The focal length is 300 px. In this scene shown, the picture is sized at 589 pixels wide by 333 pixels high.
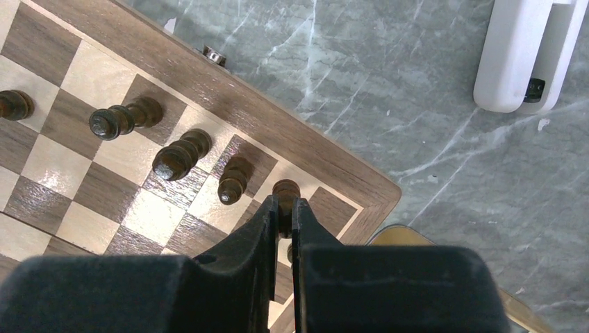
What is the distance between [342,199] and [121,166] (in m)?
0.136

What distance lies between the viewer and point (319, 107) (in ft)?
0.658

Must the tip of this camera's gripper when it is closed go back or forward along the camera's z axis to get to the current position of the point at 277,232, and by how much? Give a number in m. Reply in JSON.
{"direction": "back", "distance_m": 0.032}

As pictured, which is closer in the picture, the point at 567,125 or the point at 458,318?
the point at 458,318

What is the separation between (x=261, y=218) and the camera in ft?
0.360

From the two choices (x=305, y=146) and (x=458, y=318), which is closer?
(x=458, y=318)

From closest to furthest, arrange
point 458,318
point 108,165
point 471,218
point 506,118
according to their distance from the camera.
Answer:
point 458,318 → point 108,165 → point 506,118 → point 471,218

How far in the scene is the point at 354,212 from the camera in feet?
0.651

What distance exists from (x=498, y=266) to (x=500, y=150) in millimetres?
104

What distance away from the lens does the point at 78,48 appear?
15.7cm

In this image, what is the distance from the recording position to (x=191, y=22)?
17.9cm

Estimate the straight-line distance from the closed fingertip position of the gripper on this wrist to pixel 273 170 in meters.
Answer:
0.041

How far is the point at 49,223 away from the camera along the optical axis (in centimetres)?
18.5

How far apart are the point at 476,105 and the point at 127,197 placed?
238 millimetres

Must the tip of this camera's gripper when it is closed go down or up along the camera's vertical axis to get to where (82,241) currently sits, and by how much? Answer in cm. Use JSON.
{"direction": "down", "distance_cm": 3.0}

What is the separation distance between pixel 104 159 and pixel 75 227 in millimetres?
51

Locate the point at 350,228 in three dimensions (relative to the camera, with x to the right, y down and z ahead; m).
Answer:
(0.034, 0.043, 0.202)

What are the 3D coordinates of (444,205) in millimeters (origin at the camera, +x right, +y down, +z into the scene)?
(111, 31, 230)

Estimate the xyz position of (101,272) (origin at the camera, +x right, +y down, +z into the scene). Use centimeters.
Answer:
(-2.2, 1.2, 3.3)

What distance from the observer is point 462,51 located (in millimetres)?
196

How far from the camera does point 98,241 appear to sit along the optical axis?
0.628 ft

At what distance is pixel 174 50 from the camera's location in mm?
161

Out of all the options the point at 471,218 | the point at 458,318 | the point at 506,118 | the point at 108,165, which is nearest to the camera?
the point at 458,318

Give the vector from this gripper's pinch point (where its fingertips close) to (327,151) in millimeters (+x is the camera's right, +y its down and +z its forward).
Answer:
(23, -27, 36)

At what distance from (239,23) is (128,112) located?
0.284 ft

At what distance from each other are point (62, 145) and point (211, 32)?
108 mm
